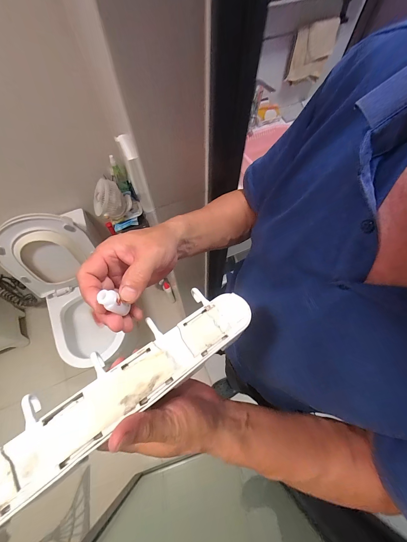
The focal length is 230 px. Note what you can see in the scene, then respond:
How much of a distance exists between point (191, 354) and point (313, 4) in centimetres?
122.3

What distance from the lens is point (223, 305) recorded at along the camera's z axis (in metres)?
0.258

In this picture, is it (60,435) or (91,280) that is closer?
(60,435)

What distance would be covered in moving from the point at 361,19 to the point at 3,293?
213.8 cm

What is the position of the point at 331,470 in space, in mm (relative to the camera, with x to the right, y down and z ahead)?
(142, 221, 253)

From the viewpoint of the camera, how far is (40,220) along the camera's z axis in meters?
0.897

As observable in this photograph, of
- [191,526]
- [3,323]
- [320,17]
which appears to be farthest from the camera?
[3,323]

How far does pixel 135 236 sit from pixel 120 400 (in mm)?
165

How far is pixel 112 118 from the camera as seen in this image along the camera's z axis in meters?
0.764

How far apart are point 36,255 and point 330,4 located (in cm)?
148.6

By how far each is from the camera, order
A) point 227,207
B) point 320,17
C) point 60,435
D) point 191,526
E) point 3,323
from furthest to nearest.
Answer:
point 3,323, point 191,526, point 320,17, point 227,207, point 60,435

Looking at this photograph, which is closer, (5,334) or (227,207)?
(227,207)

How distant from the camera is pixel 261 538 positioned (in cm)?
88.8

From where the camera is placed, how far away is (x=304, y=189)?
25.1cm

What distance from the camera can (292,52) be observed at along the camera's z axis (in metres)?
0.882

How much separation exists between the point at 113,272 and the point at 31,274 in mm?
1038

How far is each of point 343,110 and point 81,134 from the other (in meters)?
0.835

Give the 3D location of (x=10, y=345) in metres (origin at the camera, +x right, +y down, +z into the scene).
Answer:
(-1.202, 0.461, 1.415)

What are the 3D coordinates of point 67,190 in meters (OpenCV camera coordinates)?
(-0.591, -0.349, 0.990)

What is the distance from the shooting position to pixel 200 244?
0.356 metres

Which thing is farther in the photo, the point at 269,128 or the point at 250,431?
the point at 269,128

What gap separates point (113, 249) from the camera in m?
0.254

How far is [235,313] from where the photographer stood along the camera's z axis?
25.5 centimetres
